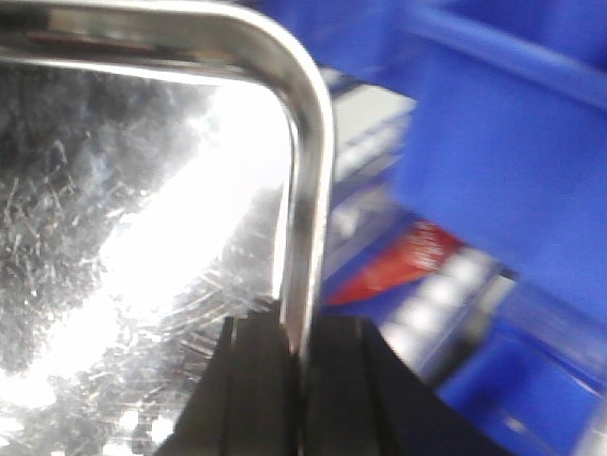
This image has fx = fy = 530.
Comparing the silver tray located at (108, 239) and the spot at (502, 209), the more distant object is the spot at (502, 209).
From where the picture was taken, the spot at (20, 262) is about 15 cm away.
In camera coordinates, the spot at (100, 67) has a depth of 15 cm.
Depth comparison of the spot at (196, 108) and the spot at (578, 243): the farther is the spot at (578, 243).
In this image, the depth of the spot at (577, 132) is roughly 31 cm.
